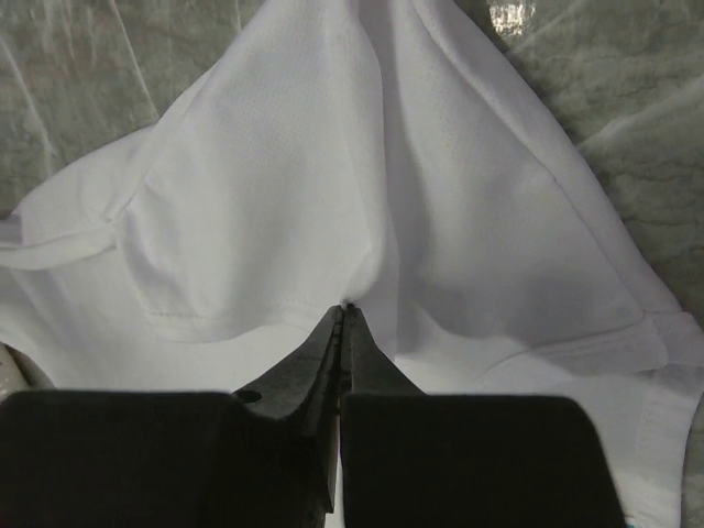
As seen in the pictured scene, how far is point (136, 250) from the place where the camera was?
0.655 feet

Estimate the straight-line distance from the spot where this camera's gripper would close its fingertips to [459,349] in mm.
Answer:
43

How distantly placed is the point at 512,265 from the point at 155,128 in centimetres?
15.0

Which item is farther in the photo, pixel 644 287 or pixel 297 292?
pixel 297 292

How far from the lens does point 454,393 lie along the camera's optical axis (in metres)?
0.173

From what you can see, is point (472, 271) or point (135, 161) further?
point (135, 161)

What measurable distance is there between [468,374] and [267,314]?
9.1cm

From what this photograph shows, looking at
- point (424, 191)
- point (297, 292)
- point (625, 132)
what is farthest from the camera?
point (297, 292)

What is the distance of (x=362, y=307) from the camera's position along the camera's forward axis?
157 millimetres

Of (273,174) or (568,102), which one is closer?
(568,102)

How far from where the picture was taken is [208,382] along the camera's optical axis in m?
0.275

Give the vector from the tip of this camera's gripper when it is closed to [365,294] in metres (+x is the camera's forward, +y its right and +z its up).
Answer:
(0.006, 0.007, 0.007)

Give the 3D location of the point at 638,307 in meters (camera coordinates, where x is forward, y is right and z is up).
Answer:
(0.114, 0.074, -0.012)

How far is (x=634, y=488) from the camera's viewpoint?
0.145 m

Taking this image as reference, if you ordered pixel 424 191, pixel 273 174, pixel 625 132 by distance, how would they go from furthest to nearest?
pixel 273 174, pixel 424 191, pixel 625 132

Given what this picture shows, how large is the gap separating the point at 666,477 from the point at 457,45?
5.76 inches

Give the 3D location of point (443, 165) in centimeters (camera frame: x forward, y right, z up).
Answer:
(12.0, 2.3, 2.7)

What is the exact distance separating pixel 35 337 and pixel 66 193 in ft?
0.776

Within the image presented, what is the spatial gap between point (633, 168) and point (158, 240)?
18.1cm

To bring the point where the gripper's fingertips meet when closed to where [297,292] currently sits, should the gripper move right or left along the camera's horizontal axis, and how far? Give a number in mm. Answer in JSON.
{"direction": "left", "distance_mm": 21}

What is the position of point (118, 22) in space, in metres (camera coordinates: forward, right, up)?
(0.176, -0.100, 0.099)

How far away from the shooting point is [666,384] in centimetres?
12.4

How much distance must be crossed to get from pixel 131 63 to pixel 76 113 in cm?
6.4

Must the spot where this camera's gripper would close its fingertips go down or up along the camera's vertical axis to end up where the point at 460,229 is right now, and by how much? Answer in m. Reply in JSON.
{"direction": "up", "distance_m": 0.028}

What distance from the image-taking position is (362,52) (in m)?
0.117

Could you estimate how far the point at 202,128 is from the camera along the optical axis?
153mm

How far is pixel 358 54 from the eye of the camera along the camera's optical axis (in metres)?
0.118
